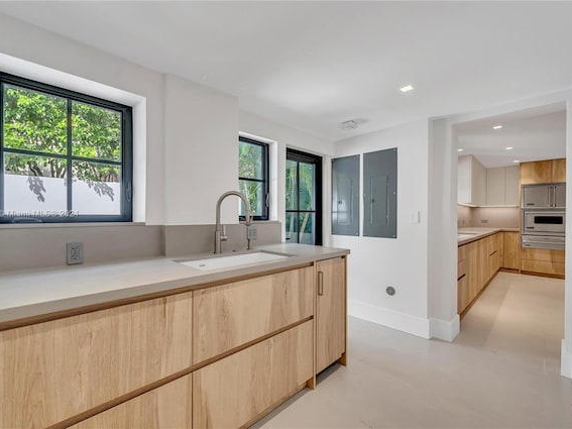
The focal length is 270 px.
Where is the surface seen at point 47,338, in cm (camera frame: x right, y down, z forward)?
(-79, 41, 85)

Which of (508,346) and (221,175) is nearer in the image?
(221,175)

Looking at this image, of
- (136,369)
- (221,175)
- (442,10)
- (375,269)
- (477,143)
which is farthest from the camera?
(477,143)

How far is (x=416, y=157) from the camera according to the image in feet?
9.28

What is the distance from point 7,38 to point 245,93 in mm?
1354

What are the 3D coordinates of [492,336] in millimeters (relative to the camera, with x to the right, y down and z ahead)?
(2061, 1225, 2817)

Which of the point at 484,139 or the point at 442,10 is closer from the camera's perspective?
the point at 442,10

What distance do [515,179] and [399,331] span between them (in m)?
5.16

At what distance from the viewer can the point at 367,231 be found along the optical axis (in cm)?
324

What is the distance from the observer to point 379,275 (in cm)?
312

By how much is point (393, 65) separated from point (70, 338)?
2128 millimetres

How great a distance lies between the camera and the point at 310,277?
1849mm

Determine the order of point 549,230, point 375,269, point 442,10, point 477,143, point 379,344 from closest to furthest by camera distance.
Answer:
1. point 442,10
2. point 379,344
3. point 375,269
4. point 477,143
5. point 549,230

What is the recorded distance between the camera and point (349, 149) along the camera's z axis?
344 centimetres

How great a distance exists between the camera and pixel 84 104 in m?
1.63

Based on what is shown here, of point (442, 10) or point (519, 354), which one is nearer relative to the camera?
point (442, 10)

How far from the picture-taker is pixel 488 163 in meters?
5.64

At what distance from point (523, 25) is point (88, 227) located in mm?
2526

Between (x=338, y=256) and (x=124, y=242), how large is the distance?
150cm

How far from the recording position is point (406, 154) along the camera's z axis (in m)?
2.90

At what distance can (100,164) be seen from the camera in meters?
1.68

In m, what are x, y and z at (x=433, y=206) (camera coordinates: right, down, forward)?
(1.47, -0.08, 2.79)

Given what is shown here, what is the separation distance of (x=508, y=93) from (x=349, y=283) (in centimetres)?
238
